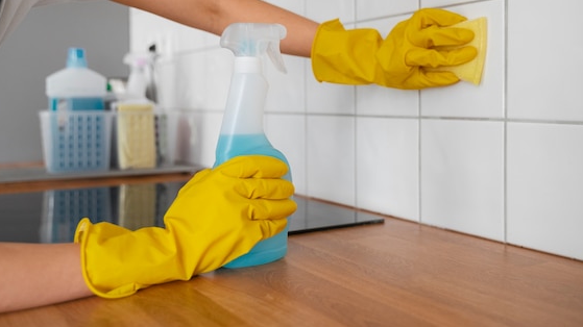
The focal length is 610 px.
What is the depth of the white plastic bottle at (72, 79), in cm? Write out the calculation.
Opposite edges: (76, 47), (76, 110)
Physical span ~ 17.6 cm
Span in the image = 110 - 47 = 63 px
Depth = focal length * physical span / span in the image = 610 * 17.6 / 63 = 170.4 cm
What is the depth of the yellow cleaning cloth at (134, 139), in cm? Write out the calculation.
Opposite edges: (135, 102), (137, 168)
Physical span ~ 18.0 cm
Span in the image = sqrt((137 - 135)**2 + (168 - 102)**2) = 66 px
Depth = focal length * physical span / span in the image = 610 * 18.0 / 66 = 166.4 cm
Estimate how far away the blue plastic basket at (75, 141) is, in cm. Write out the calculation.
Opposite edges: (41, 141), (110, 141)
Physical span ~ 18.1 cm
Span in the image = 110 - 41 = 69 px
Depth = focal length * physical span / span in the image = 610 * 18.1 / 69 = 160.0 cm
